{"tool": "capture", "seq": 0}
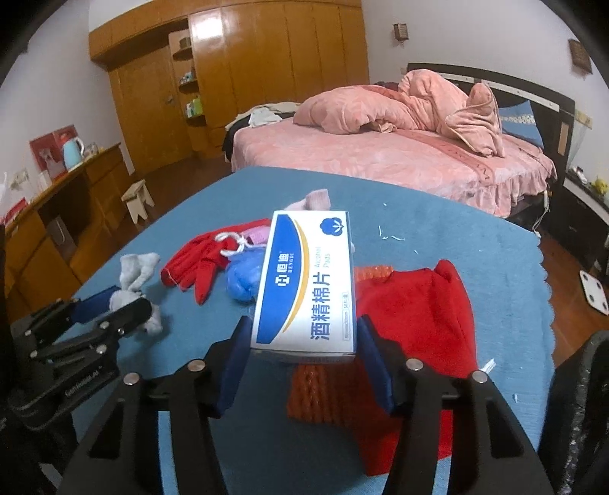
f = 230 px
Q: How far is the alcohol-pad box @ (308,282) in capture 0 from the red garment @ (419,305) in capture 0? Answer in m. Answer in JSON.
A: {"value_m": 0.066}
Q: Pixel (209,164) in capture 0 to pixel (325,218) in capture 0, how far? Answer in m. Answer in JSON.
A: {"value_m": 2.794}
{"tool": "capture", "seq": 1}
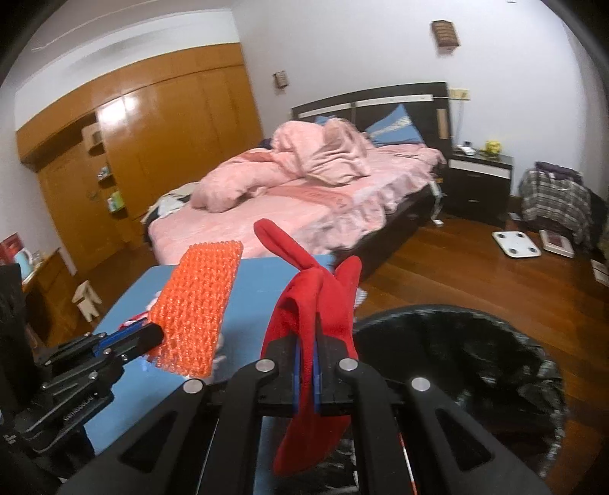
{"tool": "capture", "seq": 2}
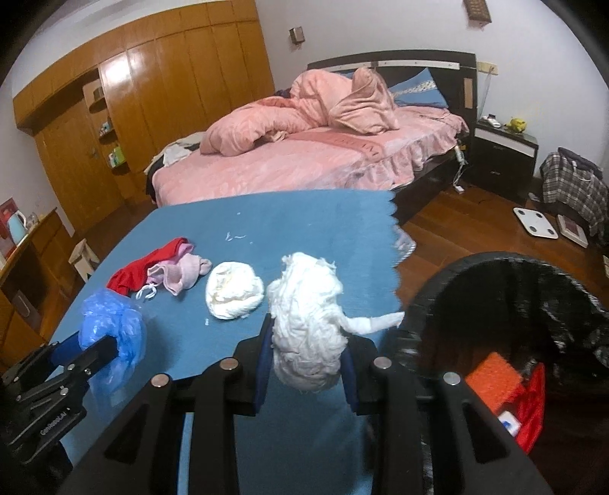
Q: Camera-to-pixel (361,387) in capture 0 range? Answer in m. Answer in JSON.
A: {"value_m": 0.121}
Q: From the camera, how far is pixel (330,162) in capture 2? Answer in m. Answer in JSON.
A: {"value_m": 0.693}
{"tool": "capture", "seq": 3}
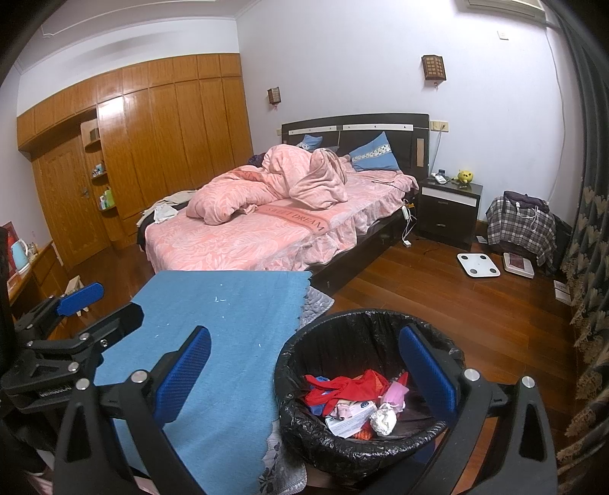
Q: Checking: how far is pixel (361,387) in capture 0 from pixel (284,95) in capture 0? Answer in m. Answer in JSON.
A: {"value_m": 3.182}
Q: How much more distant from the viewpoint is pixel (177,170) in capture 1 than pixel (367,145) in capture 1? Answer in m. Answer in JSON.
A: {"value_m": 1.004}
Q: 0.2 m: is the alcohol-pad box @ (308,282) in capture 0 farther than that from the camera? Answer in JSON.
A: {"value": false}
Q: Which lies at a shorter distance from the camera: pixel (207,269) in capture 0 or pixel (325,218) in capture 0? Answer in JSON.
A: {"value": "pixel (325,218) in capture 0"}
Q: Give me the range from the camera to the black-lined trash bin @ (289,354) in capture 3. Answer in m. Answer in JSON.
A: {"value_m": 0.403}
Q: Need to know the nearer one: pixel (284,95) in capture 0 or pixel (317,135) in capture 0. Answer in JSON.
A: {"value": "pixel (317,135) in capture 0"}
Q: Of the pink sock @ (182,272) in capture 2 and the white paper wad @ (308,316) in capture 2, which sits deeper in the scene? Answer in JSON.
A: {"value": "pink sock"}
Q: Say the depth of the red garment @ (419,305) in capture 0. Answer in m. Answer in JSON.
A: {"value_m": 0.122}
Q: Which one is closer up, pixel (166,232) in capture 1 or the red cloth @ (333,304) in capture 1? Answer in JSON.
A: {"value": "red cloth @ (333,304) in capture 1"}
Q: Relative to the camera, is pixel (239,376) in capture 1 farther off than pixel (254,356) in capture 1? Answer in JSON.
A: {"value": false}
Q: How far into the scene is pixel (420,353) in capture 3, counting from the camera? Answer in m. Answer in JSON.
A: {"value_m": 0.091}
